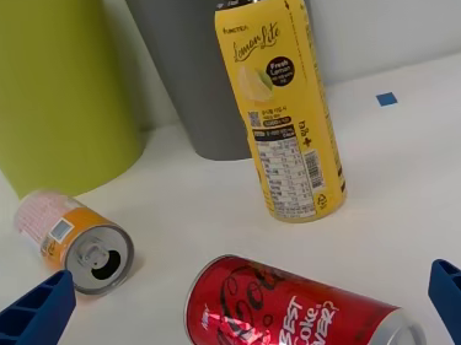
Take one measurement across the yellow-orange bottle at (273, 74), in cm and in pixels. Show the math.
Real size ≈ 5.9 cm
Opposite edges: (232, 85), (316, 64)
Apparent size = √((316 − 232)² + (85 − 64)²) = 87 px
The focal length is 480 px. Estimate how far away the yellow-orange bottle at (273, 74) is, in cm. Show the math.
Depth = focal length × real size ÷ apparent size = 480 × 5.9 ÷ 87 = 32.6 cm
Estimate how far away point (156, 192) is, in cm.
48.7
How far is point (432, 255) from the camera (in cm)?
29.0
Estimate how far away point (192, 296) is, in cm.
24.2
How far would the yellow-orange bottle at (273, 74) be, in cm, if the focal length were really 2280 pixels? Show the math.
Depth = focal length × real size ÷ apparent size = 2280 × 5.9 ÷ 87 = 154.6 cm
